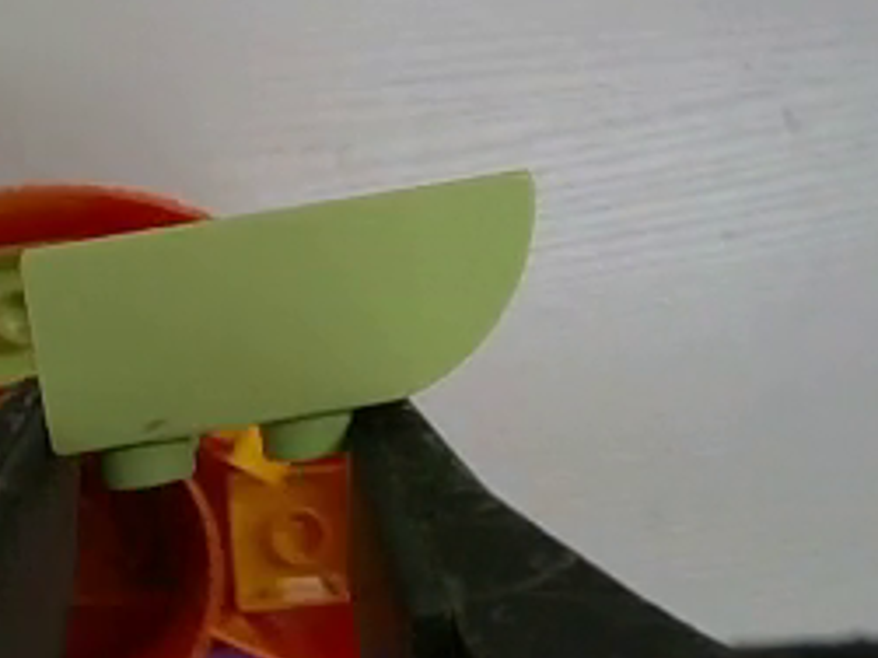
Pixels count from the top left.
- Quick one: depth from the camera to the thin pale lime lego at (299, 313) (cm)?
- Its depth is about 12.3 cm.
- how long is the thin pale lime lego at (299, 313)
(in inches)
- I'd put the thin pale lime lego at (299, 313) at 1.7 in.
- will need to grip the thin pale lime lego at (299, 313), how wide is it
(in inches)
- Approximately 0.9 in.
